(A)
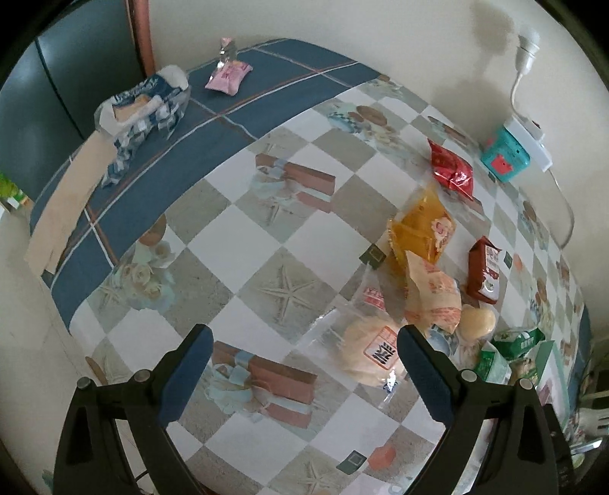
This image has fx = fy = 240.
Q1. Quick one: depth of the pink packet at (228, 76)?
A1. 26.8 centimetres

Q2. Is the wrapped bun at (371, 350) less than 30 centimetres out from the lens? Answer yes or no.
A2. yes

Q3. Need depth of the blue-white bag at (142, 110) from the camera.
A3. 22.3 centimetres

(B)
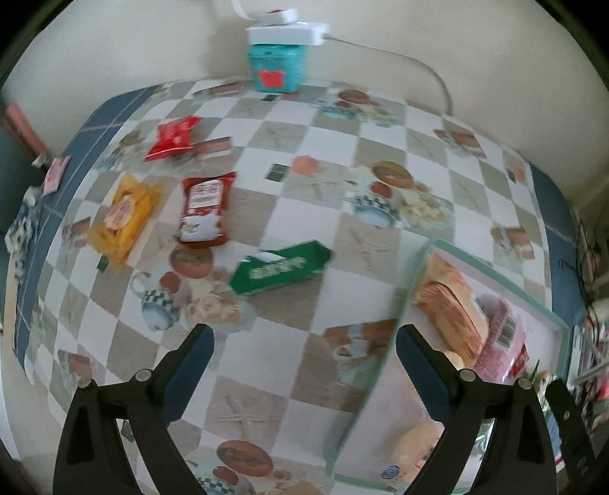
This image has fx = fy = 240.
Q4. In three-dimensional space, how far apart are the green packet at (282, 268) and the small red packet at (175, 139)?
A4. 22.1 centimetres

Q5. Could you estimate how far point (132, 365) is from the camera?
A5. 16.8 centimetres

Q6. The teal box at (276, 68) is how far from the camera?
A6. 27.4 centimetres

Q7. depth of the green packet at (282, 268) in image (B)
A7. 16.9 centimetres

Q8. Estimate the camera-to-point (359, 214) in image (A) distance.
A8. 23.7 centimetres

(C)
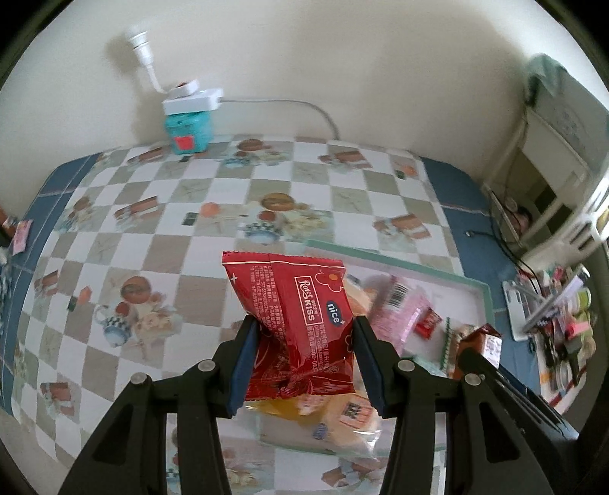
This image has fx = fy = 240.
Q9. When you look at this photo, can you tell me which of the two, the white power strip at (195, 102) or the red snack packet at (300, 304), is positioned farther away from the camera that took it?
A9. the white power strip

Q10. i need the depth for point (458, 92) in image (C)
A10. 34.0 centimetres

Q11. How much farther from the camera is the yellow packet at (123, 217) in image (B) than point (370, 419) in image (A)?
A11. 3.0 centimetres

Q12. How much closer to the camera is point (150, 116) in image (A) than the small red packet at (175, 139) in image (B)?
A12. 4.6 centimetres

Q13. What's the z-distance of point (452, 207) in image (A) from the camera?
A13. 26.6 centimetres

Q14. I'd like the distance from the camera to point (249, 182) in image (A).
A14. 23.2 centimetres

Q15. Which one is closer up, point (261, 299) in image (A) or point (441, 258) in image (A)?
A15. point (261, 299) in image (A)

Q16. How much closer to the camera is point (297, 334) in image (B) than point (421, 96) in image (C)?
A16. 18.4 centimetres

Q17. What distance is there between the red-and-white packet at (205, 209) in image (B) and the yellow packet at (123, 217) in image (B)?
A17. 9.7 centimetres

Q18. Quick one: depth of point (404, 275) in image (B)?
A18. 20.8 centimetres

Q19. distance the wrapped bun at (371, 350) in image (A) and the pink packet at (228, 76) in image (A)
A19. 38.5 centimetres

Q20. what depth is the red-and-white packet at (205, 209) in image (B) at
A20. 20.7 centimetres

